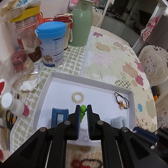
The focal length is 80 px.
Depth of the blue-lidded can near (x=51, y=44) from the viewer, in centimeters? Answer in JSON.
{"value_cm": 22.4}
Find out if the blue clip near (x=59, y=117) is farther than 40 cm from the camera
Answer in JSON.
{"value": false}
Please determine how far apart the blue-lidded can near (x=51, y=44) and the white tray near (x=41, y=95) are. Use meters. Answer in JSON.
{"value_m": 0.170}
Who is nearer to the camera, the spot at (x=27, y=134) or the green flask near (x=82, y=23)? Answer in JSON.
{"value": "spot at (x=27, y=134)"}
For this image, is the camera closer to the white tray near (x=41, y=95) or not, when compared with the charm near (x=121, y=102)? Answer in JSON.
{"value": true}
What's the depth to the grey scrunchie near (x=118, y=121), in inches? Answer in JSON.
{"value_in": 8.1}
